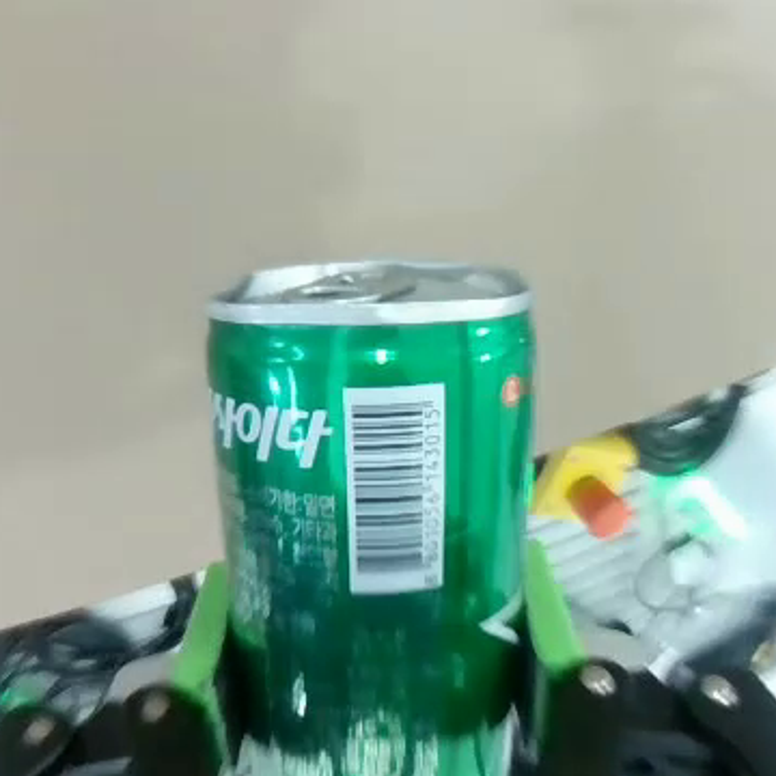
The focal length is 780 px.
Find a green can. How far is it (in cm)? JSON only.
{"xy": [369, 382], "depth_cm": 10.0}
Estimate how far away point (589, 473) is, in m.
0.600
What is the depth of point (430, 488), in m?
0.103
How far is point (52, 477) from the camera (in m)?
0.372
